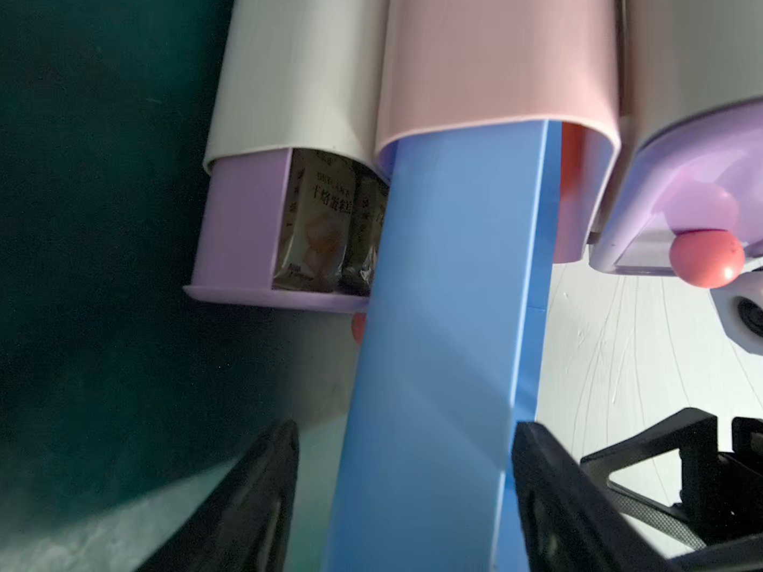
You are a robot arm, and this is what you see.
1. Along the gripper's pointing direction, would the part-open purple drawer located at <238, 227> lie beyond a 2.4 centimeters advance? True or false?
true
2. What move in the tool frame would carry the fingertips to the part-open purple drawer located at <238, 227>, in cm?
The fingertips will meet the part-open purple drawer located at <238, 227> after a gripper-frame move of 5.3 centimeters to the left, 4.0 centimeters up and 4.1 centimeters forward.
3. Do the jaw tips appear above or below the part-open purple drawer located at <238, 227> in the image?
The jaw tips appear below the part-open purple drawer located at <238, 227> in the image.
